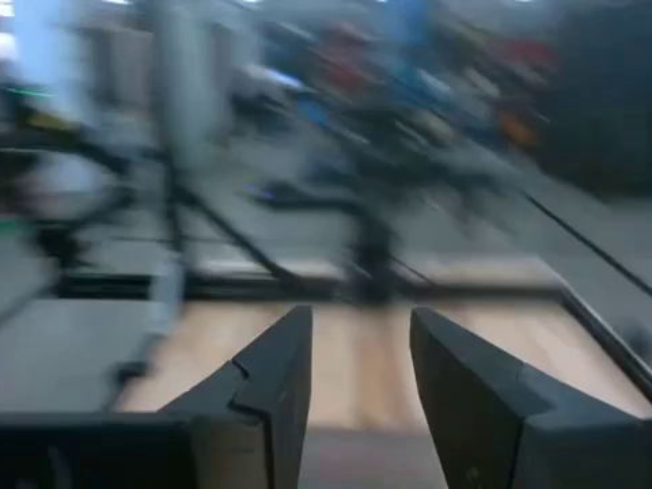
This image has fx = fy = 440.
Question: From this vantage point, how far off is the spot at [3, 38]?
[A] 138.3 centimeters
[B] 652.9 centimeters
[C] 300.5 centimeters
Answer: C

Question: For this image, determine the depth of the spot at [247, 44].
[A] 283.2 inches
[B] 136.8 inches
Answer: B

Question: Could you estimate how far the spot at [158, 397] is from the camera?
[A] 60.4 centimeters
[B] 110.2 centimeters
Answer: A

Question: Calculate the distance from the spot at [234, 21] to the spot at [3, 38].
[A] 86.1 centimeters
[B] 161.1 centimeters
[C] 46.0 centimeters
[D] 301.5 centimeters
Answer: B

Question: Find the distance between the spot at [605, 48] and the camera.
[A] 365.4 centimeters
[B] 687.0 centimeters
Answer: A

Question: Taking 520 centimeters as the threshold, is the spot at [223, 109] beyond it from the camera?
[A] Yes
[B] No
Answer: B

